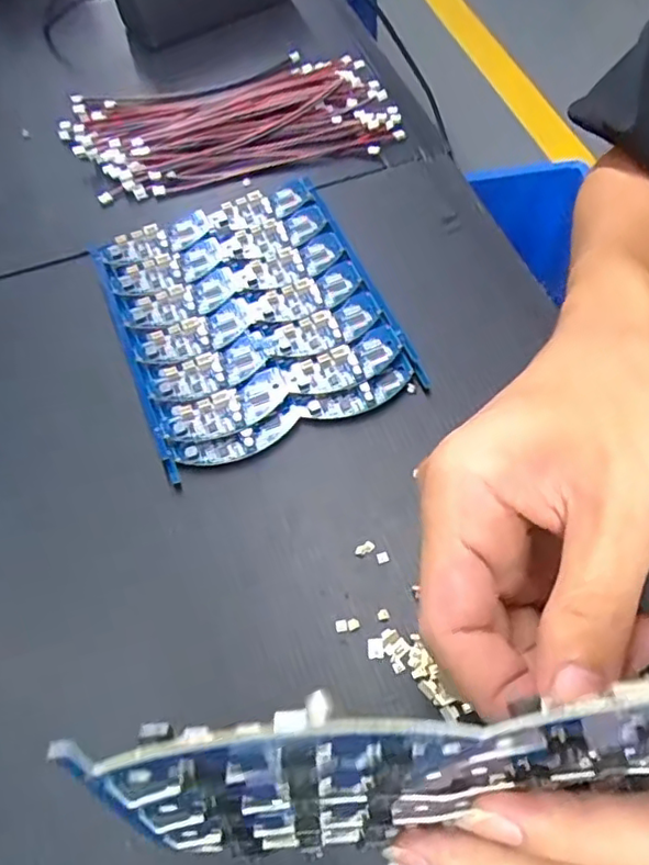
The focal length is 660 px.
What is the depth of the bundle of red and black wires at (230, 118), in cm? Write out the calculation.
Endpoints: (73, 153), (387, 92)
Real span ≈ 21.9 cm
Span in pixels = sqrt((387 - 73)^2 + (153 - 92)^2) = 320 px
Depth = focal length * real span / span in pixels = 660 * 21.9 / 320 = 45.2 cm
